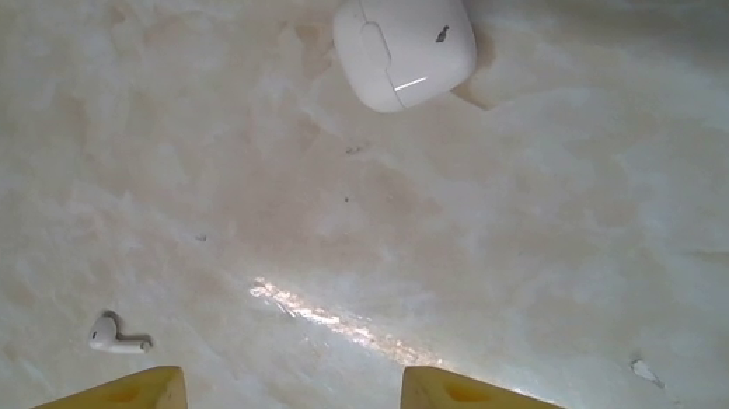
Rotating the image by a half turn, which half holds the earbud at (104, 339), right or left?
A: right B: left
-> A: right
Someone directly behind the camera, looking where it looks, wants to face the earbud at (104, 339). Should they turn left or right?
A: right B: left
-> B: left
